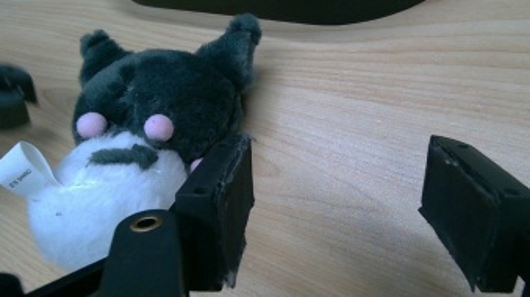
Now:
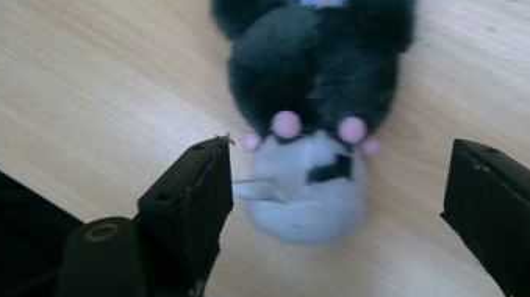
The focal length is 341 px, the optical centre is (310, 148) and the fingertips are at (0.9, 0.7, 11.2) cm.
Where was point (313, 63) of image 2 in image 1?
[129, 77]
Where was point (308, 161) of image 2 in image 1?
[97, 146]
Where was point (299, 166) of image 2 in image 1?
[86, 152]
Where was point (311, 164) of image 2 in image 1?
[99, 148]
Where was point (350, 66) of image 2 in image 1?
[164, 77]
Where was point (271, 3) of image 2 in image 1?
[117, 58]
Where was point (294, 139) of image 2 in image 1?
[95, 136]
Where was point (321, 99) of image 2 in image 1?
[130, 103]
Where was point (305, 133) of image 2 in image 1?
[109, 132]
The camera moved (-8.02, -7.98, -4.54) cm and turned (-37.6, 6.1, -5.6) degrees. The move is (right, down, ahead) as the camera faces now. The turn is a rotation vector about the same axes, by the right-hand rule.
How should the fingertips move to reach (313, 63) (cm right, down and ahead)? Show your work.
Match in image 1: (129, 77)
Lens distortion: small
Corrected for the turn = (129, 77) rotated by (37.6, -6.1, 5.6) degrees = (-16, -316)
Shift in y = -316 - 63 = -379 px
Pixels from centre = -316 - 148 = -464 px
Depth = (focal length · move down - pixels from centre · move ahead) / shift = (341 · (-7.98) - (-464) · (-4.54)) / (-379) = (-2721.18 - 2106.56) / (-379) = -4827.74 / (-379) = 12.7 cm
Right of the camera = (x - centre x) · depth / focal length = (313 - 310) · 12.7 / 341 = 0.1 cm
Down from the camera = (y - centre y) · depth / focal length = (63 - 148) · 12.7 / 341 = -3.2 cm
Offset = (right, down, depth) - fingertips = (0.1, -3.2, 12.7) - (0.9, 0.7, 11.2) = (-0.8, -3.9, 1.5) cm
Between the fingers? no
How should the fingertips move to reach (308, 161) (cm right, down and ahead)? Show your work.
Match in image 1: (97, 146)
Lens distortion: small
Corrected for the turn = (97, 146) rotated by (37.6, -6.1, 5.6) degrees = (-23, -169)
Shift in x = -23 - 308 = -331 px
Pixels from centre = -23 - 310 = -333 px
Depth = (focal length · move right - pixels from centre · move ahead) / shift = (341 · (-8.02) - (-333) · (-4.54)) / (-331) = (-2734.82 - 1511.82) / (-331) = -4246.64 / (-331) = 12.8 cm
Right of the camera = (x - centre x) · depth / focal length = (308 - 310) · 12.8 / 341 = -0.1 cm
Down from the camera = (y - centre y) · depth / focal length = (161 - 148) · 12.8 / 341 = 0.5 cm
Offset = (right, down, depth) - fingertips = (-0.1, 0.5, 12.8) - (0.9, 0.7, 11.2) = (-1.0, -0.2, 1.6) cm
Between the fingers? no
